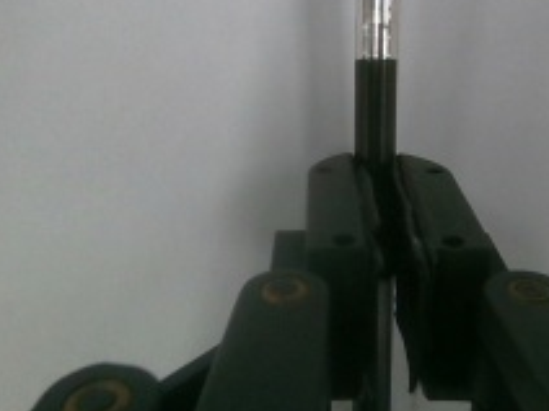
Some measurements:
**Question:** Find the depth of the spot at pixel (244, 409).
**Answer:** 5.3 centimetres

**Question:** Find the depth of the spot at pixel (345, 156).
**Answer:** 9.3 centimetres

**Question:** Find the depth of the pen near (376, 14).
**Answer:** 8.6 centimetres

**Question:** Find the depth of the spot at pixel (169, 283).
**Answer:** 11.7 centimetres

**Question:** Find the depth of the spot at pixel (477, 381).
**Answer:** 7.4 centimetres

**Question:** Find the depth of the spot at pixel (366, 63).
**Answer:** 8.7 centimetres

